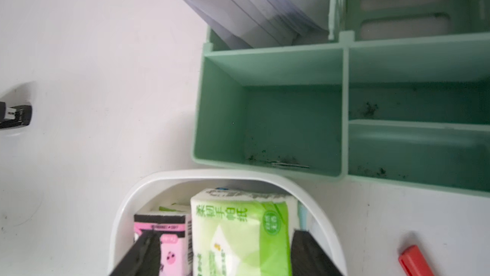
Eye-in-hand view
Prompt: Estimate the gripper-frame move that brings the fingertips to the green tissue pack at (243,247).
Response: Right: 0.6 inches, down: 2.1 inches, forward: 1.5 inches.

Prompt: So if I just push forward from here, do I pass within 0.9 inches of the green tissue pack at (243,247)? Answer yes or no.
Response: No.

